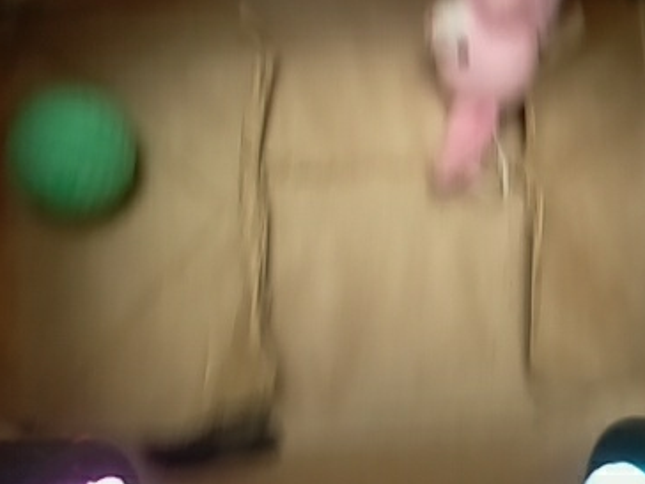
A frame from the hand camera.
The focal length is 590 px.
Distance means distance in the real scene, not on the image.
The distance separating pixel (x=215, y=236) and pixel (x=521, y=204) is roughly 4 inches.
The distance separating pixel (x=130, y=142) and pixel (x=500, y=374) is roughly 6 inches.
The distance separating pixel (x=257, y=227) and pixel (x=450, y=158) is roughly 3 inches.
In this image, the depth of pixel (x=571, y=325) is roughly 8 inches.
Pixel (x=450, y=158) appears at a camera distance of 8 inches.
The distance from the camera to pixel (x=500, y=374) is 8 inches.
Measured from the camera, pixel (x=521, y=204) is 8 inches away.
The depth of pixel (x=130, y=142) is 8 inches.
